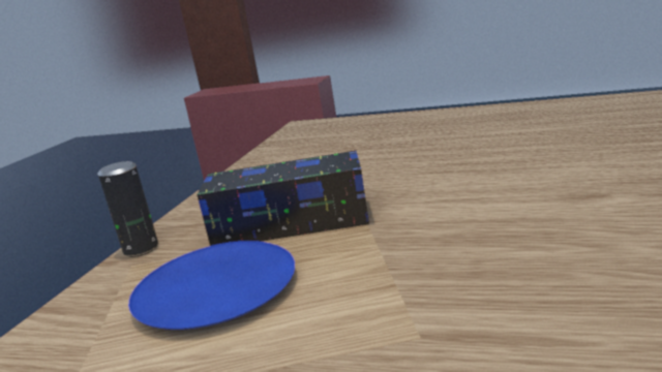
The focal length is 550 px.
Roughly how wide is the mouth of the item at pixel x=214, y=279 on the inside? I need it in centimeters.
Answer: 20 cm
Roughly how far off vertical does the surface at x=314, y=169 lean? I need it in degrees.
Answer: 89°
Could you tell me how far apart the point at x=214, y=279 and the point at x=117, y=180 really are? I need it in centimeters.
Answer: 21 cm
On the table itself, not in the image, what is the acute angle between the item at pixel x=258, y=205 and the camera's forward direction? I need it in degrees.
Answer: 89°
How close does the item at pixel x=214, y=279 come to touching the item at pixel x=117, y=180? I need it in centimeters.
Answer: 8 cm
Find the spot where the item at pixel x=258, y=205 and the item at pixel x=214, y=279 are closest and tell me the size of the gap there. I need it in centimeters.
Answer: 2 cm
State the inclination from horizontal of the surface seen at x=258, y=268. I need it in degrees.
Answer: 1°
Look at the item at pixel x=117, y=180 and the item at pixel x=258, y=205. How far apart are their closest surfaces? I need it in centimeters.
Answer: 9 cm
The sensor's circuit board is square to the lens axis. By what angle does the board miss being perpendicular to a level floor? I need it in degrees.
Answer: 20°
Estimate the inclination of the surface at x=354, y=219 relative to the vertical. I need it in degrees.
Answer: 0°
